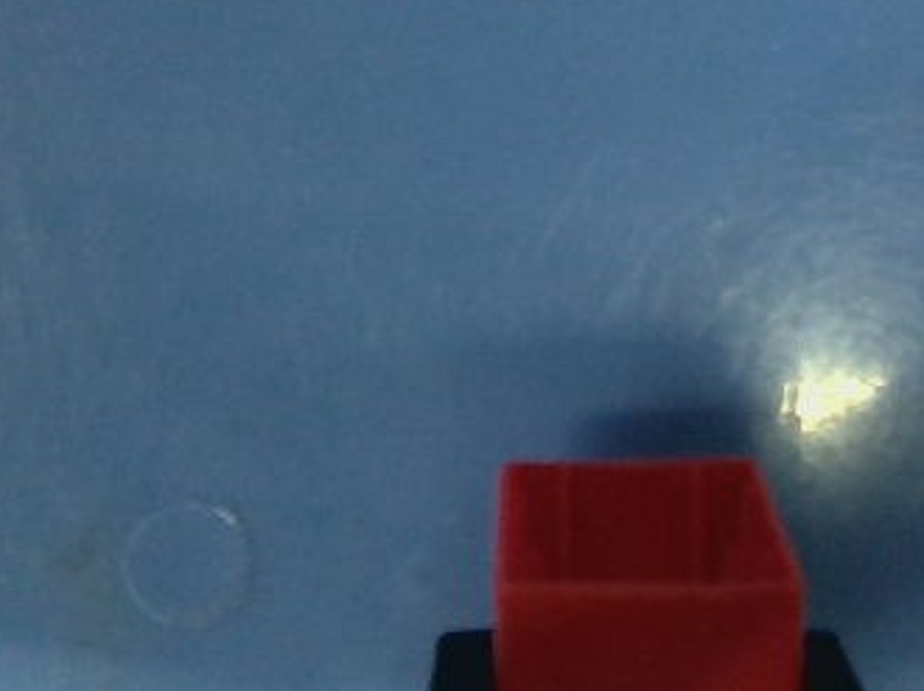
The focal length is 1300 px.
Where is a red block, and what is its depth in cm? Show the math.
Position in the image: (645, 650)
Opposite edges: (497, 681), (799, 677)
Span in the image = √((799 - 497)² + (681 - 677)²) = 302 px
Physical span ≈ 3.2 cm
Distance = focal length × physical span / span in the image = 1300 × 3.2 / 302 = 13.8 cm
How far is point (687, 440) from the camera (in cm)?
17.5
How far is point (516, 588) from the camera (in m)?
0.13
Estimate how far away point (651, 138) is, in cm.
17.0
